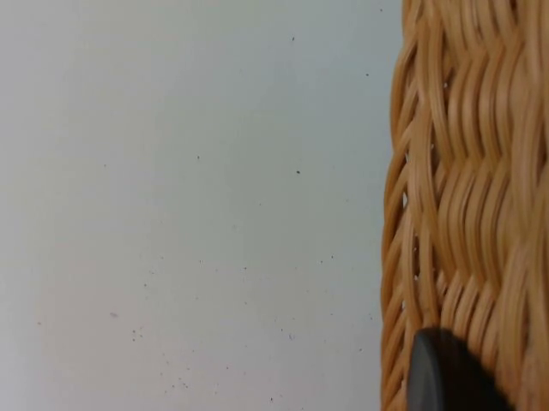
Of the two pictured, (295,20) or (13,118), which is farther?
(295,20)

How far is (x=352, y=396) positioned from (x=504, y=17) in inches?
8.19

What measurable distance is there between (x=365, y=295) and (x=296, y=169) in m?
0.074

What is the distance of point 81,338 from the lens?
22.2cm

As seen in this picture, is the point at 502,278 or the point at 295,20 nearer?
the point at 502,278

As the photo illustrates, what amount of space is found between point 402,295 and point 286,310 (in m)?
0.124

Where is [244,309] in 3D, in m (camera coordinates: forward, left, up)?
(0.247, 0.016, -0.045)

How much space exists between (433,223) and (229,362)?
15.4cm

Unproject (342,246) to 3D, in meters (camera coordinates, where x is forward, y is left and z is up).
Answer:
(0.263, -0.033, -0.016)

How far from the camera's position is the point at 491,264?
10.9cm

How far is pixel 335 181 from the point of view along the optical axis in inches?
10.27

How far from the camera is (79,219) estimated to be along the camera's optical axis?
0.221m

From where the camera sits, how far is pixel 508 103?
10.5cm

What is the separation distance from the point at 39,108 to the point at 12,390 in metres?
0.114

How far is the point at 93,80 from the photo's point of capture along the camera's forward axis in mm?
222

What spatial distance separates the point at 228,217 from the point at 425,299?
0.133 m

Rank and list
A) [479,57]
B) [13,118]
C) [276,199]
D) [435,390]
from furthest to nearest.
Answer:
1. [276,199]
2. [13,118]
3. [479,57]
4. [435,390]

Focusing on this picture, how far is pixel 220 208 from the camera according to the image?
242 mm

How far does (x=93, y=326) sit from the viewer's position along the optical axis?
0.733 feet

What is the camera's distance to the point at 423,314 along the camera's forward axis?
129 mm

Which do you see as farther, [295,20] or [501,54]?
[295,20]

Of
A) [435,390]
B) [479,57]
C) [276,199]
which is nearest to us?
[435,390]

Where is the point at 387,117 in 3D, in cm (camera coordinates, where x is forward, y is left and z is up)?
(26.9, -5.6, 5.0)
